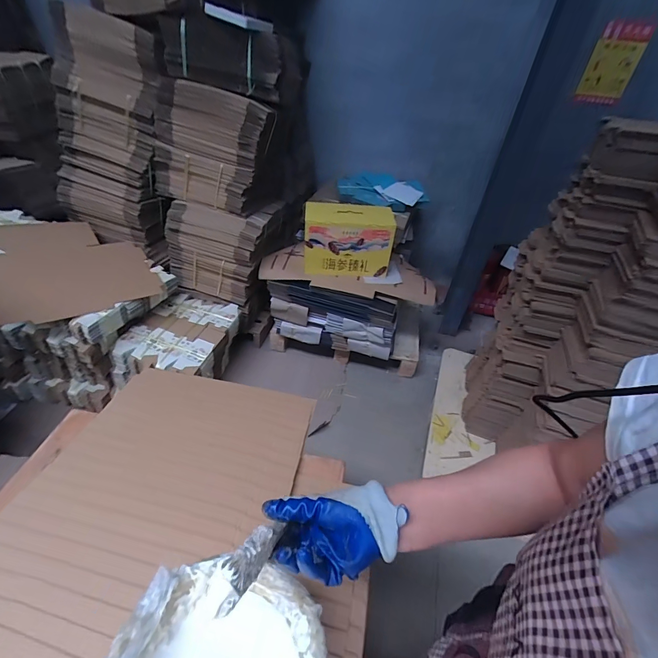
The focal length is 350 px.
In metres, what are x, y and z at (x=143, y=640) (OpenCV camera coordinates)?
(-0.172, 0.290, 0.325)

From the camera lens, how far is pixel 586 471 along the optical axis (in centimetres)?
33.6

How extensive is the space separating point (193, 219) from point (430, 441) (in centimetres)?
143.8

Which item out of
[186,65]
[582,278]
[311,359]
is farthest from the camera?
[311,359]

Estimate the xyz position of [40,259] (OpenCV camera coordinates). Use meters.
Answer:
(-1.194, -0.289, 1.446)

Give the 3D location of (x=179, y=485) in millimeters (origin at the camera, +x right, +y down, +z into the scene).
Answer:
(-260, 273, 609)

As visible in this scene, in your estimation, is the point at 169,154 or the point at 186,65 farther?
the point at 169,154

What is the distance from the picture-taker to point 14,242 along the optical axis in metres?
1.458

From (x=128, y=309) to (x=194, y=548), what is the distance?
1.211 metres

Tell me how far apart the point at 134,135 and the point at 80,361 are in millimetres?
973

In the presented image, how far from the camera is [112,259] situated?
158.2 cm

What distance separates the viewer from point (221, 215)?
1.575 m

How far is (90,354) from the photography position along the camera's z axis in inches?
55.38

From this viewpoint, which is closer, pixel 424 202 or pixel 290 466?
pixel 290 466

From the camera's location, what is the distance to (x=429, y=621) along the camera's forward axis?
3.581ft

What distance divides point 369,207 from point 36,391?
1.744 metres

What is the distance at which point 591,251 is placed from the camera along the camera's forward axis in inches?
41.83

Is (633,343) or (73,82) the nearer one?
(633,343)

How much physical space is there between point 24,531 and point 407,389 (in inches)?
65.34

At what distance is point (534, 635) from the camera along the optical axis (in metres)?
0.232

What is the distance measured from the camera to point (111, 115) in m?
1.459

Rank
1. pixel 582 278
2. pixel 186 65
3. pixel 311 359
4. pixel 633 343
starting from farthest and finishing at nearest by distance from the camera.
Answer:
pixel 311 359
pixel 186 65
pixel 582 278
pixel 633 343

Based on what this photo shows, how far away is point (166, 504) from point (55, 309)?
1.166m
